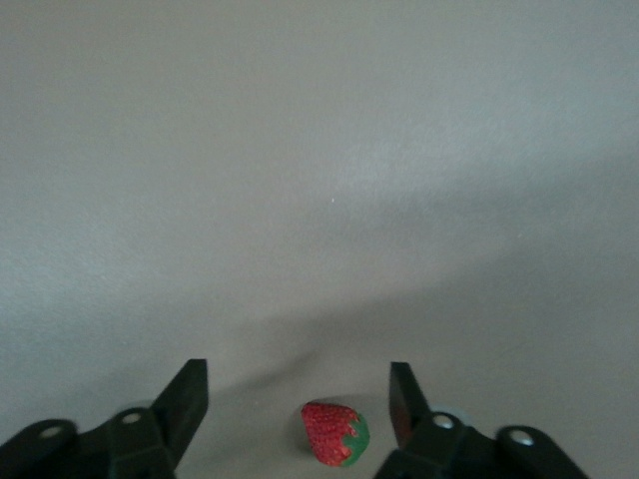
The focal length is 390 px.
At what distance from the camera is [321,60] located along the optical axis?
0.737 ft

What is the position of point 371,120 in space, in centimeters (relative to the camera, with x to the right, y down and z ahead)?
(2.9, -7.3, 22.8)

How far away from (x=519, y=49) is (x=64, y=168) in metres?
0.278

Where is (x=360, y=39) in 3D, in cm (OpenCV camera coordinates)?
(2.3, -12.1, 22.8)

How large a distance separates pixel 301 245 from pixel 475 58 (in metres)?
0.159

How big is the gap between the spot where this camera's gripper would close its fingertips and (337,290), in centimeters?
7.3

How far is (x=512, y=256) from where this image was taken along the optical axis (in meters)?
0.240

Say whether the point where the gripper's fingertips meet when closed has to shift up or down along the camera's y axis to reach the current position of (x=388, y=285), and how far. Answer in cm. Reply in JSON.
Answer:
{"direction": "up", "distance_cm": 3.7}

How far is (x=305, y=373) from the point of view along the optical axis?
222mm

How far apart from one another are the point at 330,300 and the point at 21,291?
0.542ft

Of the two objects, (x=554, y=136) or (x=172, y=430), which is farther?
(x=554, y=136)

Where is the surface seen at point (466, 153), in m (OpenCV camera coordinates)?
(0.088, -0.056, 0.236)

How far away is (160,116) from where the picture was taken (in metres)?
0.212

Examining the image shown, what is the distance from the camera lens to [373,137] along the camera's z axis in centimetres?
22.9

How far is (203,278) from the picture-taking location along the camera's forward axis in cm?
21.5

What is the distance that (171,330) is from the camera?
0.212m

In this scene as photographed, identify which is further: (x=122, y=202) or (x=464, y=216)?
(x=464, y=216)

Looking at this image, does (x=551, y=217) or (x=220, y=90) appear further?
(x=551, y=217)

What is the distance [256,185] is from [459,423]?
15.8 cm

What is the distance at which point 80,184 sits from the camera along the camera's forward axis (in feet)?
0.678

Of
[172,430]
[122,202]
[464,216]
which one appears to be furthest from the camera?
[464,216]

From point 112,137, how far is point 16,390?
5.63 inches

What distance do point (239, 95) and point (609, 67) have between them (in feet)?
0.783

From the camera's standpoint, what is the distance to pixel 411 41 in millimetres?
232

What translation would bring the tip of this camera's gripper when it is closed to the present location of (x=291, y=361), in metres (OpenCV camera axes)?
(-0.008, 0.005, 0.057)

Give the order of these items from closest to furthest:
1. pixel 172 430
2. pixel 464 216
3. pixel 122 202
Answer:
pixel 172 430 → pixel 122 202 → pixel 464 216

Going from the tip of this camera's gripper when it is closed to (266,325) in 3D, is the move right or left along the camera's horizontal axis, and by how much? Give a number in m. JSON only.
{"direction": "left", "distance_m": 0.022}
